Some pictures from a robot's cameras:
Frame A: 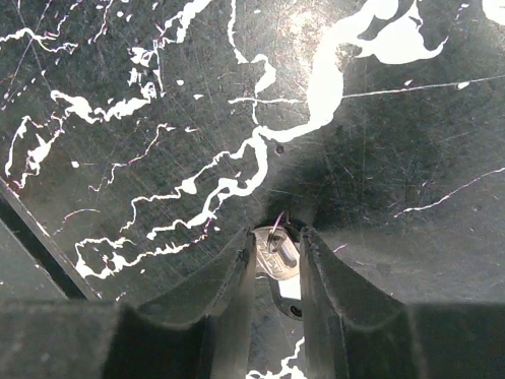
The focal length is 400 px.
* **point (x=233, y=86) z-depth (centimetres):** 14
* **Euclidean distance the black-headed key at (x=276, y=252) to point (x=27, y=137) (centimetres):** 13
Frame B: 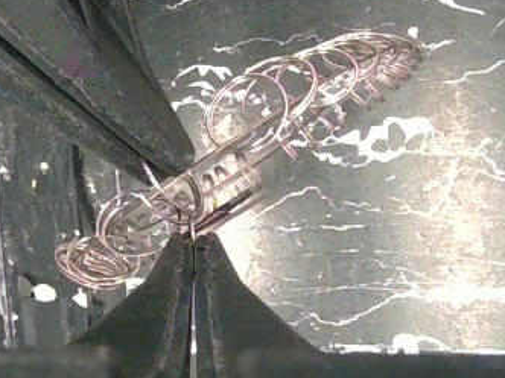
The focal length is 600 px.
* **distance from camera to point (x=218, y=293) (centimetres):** 10
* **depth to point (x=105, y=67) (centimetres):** 12
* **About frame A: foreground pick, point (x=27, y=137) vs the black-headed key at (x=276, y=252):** black-headed key at (x=276, y=252)
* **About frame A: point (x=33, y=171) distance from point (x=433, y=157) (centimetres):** 18
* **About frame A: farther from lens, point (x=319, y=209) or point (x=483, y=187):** point (x=319, y=209)
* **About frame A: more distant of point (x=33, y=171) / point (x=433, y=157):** point (x=33, y=171)
